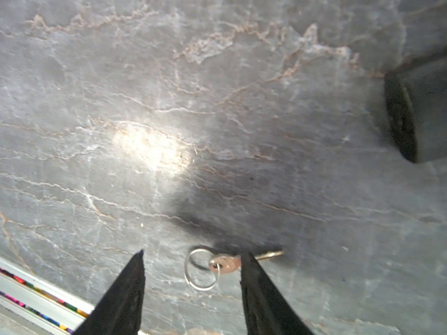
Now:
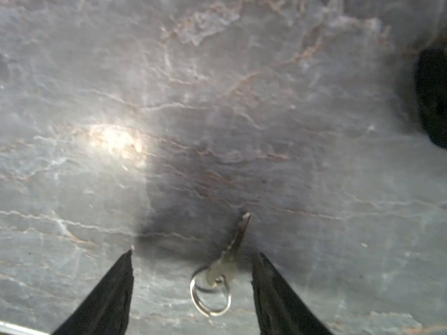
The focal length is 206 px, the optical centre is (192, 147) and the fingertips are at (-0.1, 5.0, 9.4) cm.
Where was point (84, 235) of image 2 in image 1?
[106, 209]
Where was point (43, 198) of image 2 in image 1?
[78, 175]
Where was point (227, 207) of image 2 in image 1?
[220, 198]
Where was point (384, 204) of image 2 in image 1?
[362, 210]
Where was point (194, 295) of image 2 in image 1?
[189, 276]
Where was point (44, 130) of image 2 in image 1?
[84, 122]
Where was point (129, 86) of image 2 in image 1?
[147, 93]
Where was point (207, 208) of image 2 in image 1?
[203, 197]
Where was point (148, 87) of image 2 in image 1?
[161, 94]
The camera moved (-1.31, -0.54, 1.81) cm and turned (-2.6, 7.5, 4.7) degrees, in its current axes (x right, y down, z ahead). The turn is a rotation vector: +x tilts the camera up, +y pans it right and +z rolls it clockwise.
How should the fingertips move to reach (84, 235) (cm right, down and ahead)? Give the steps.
Same point in image 1: (106, 209)
Lens distortion: small
With the camera's turn undone = (106, 209) rotated by (2.6, -7.5, -4.7) degrees = (79, 211)
Shift in y = 211 − 235 = -24 px
Pixels from centre = 211 − 147 = 64 px
Depth = (focal length × move down − pixels from centre × move ahead) / shift = (206 × (-0.54) − 64 × 1.81) / (-24) = (-111.24 − 115.84) / (-24) = -227.08 / (-24) = 9.5 cm
Right of the camera ≈ -5.0 cm
Down from the camera ≈ 3.8 cm
Offset = (right, down, depth) − fingertips = (-5.0, 3.8, 9.5) − (-0.1, 5.0, 9.4) = (-4.9, -1.2, 0.1) cm
Would closing now pinch that exact spot? maybe
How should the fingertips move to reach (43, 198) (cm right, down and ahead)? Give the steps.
Same point in image 1: (78, 175)
Lens distortion: small, but non-square pixels can throw off triangulation
Depth by eye ≈ 9.7 cm
Right of the camera ≈ -7.1 cm
Down from the camera ≈ 2.2 cm
Offset = (right, down, depth) − fingertips = (-7.1, 2.2, 9.7) − (-0.1, 5.0, 9.4) = (-7.0, -2.8, 0.3) cm
Would closing now pinch that exact spot? no
